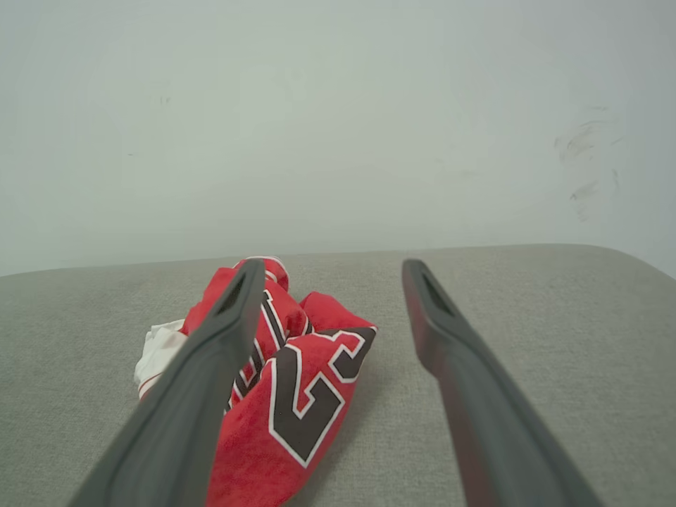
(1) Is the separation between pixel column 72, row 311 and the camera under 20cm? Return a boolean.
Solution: false
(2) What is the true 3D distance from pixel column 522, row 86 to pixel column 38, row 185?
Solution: approx. 101.0cm
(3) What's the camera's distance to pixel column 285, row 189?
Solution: approx. 68.5cm
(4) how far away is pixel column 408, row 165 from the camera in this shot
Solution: approx. 64.6cm
